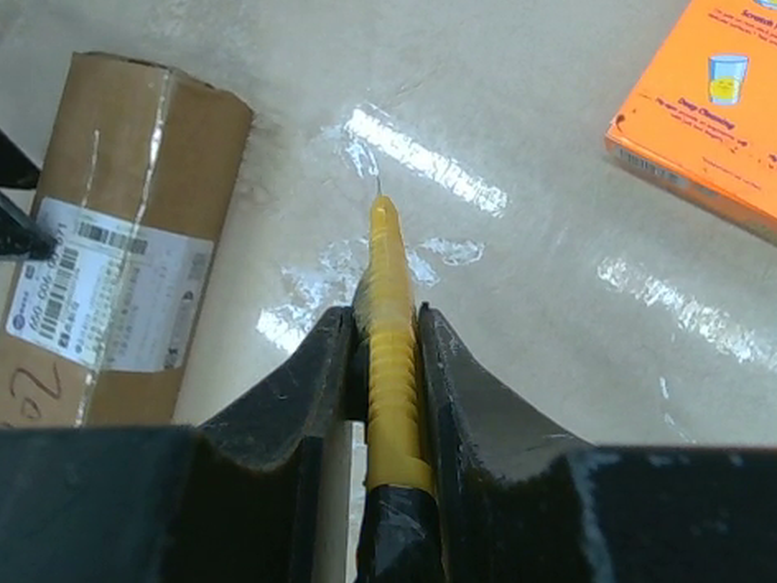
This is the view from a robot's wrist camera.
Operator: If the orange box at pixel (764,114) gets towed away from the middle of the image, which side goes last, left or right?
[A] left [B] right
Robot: [A]
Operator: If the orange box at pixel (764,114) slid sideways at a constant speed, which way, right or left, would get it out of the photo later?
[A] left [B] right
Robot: [A]
